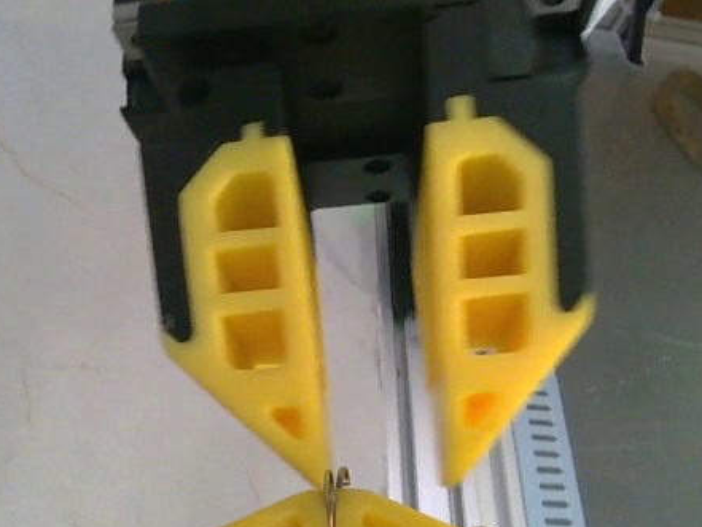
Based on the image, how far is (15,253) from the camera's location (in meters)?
0.416

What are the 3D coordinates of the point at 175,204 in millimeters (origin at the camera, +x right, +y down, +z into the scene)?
(-31, -10, 109)

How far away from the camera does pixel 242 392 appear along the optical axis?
0.347 feet

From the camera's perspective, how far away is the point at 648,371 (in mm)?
469

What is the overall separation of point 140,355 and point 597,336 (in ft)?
1.087

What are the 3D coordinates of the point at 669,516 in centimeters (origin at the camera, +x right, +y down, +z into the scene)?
(20.8, 16.6, 40.9)

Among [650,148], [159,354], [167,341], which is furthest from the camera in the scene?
[650,148]

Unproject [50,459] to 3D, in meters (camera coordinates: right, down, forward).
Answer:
(-0.174, 0.113, 0.349)

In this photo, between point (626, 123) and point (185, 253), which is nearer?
point (185, 253)

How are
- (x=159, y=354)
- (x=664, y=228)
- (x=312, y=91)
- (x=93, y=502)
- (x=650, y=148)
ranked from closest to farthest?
(x=312, y=91)
(x=93, y=502)
(x=159, y=354)
(x=664, y=228)
(x=650, y=148)

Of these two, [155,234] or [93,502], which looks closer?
[155,234]

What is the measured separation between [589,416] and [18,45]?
1.778ft

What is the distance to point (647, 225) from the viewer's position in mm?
554

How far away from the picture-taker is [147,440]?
0.366 meters

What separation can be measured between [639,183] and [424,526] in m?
0.575

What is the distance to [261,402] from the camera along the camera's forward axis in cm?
10.6

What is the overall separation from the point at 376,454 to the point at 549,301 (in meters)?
0.307

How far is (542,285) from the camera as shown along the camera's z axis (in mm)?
107

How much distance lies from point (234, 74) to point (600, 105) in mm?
596

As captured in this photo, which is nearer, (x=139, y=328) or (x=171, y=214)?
(x=171, y=214)

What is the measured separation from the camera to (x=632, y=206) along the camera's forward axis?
0.565 metres

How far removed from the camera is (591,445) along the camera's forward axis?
42.7 centimetres

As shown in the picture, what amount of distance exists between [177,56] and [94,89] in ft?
1.478
